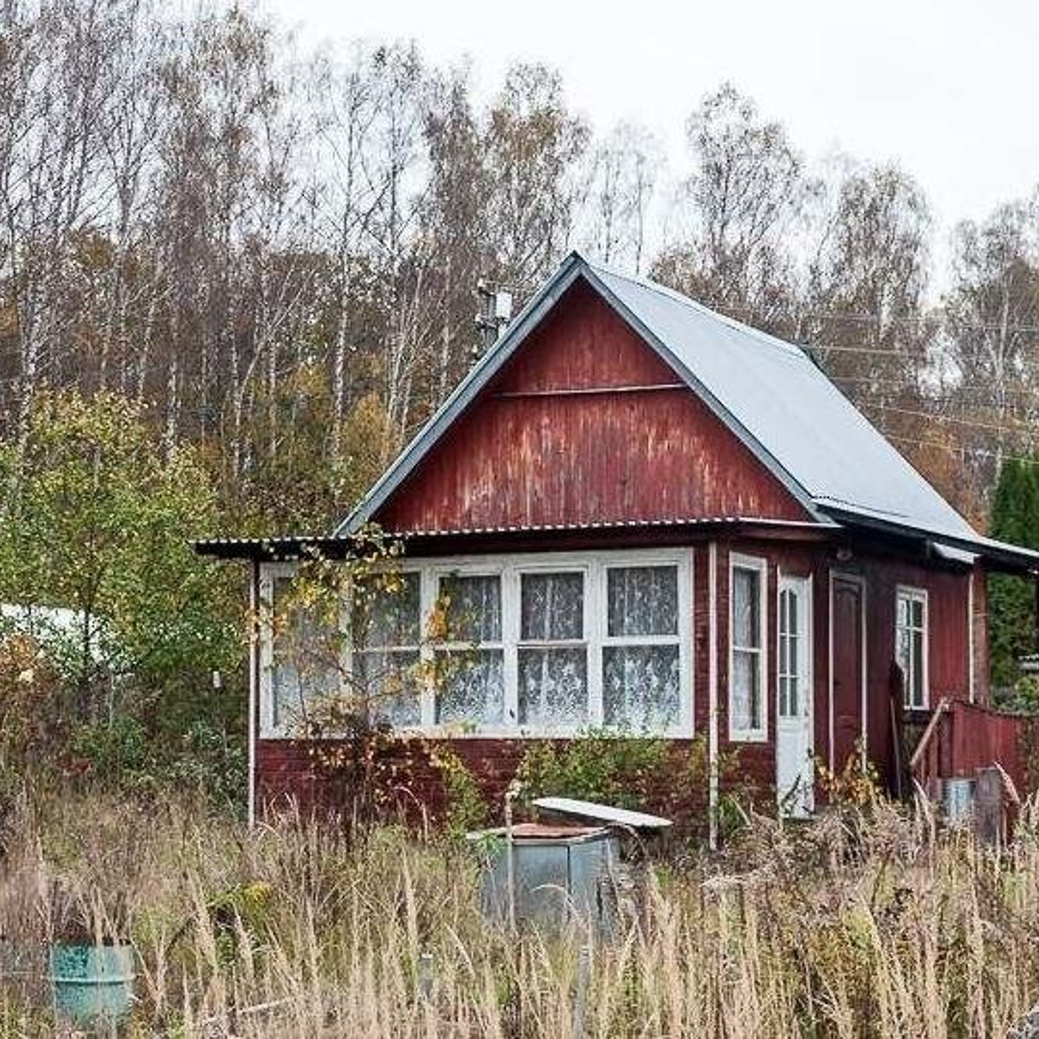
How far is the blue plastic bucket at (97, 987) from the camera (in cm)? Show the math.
Opposite edges: (47, 977), (136, 977)
Real span ~ 31.6 cm
Span in the image = 136 - 47 = 89 px
Focal length ~ 2020 px
Distance from the camera = focal length * real span / span in the image = 2020 * 31.6 / 89 = 717.2 cm
